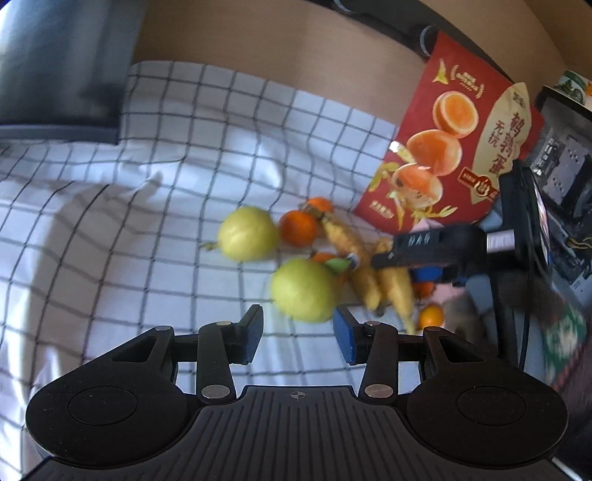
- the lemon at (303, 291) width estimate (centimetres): 6.2
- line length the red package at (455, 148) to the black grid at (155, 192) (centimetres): 42.8
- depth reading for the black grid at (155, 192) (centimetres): 31.0
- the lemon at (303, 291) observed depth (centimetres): 23.5
